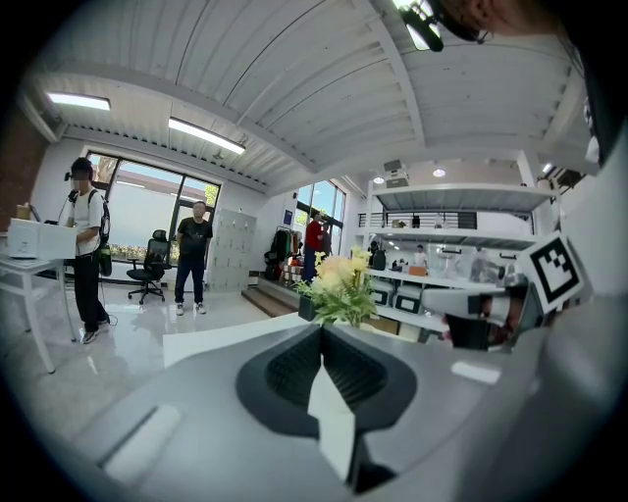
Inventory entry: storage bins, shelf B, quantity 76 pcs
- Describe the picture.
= A fisheye view over a gripper shows a bright white room with a few people standing around, a bunch of pale flowers, shelves and large windows.
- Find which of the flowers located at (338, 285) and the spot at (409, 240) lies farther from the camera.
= spot at (409, 240)
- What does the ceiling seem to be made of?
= Corrugated metal panels
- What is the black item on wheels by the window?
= It is an office chair.
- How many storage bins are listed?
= 76 pcs
